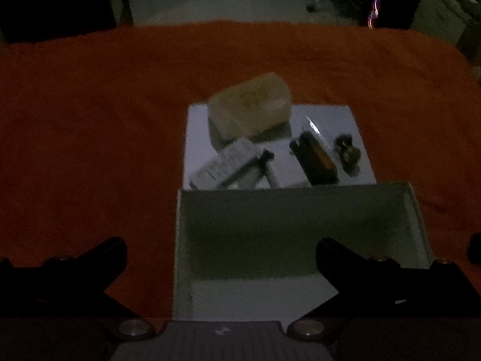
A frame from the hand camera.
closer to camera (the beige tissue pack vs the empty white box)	The empty white box
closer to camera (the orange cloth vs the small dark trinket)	The small dark trinket
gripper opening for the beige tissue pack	9.9 centimeters
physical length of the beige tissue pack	15.8 centimeters
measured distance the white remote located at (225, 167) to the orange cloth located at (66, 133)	37.2 centimeters
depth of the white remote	52.2 centimeters
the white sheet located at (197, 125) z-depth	58.7 centimeters
